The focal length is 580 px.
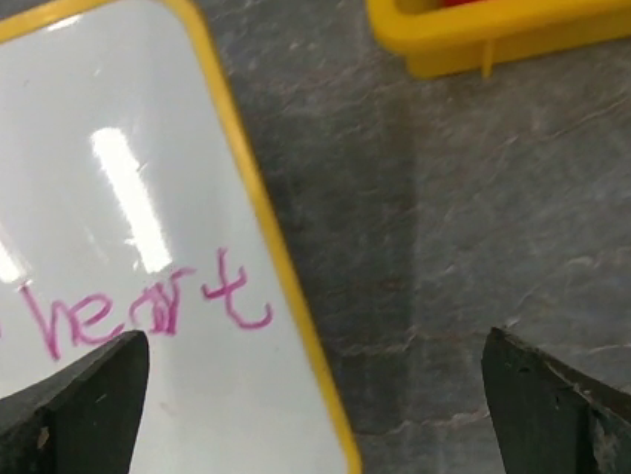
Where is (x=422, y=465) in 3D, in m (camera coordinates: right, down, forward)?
(0.049, 0.106, 0.261)

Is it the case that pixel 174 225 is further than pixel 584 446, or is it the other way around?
pixel 174 225

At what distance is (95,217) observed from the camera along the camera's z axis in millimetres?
206

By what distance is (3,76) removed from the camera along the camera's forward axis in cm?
19.3

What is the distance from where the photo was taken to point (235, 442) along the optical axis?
0.766ft

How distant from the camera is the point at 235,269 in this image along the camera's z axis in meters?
0.207

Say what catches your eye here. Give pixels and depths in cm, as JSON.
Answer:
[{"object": "words", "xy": [134, 314], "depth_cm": 21.7}]

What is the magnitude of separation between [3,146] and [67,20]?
0.161 ft

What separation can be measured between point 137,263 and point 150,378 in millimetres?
48

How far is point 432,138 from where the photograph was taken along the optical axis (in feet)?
0.983

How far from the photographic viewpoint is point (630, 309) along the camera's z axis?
0.258 meters

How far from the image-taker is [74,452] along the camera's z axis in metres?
0.103

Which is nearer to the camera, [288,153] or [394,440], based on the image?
[394,440]

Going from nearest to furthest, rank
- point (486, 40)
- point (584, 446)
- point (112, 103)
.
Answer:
point (584, 446)
point (112, 103)
point (486, 40)

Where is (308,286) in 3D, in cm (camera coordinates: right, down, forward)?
(-0.4, 2.5, 29.5)

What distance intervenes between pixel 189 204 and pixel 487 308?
0.151 meters

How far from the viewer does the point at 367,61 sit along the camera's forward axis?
0.319 m

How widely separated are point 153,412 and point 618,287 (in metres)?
0.212
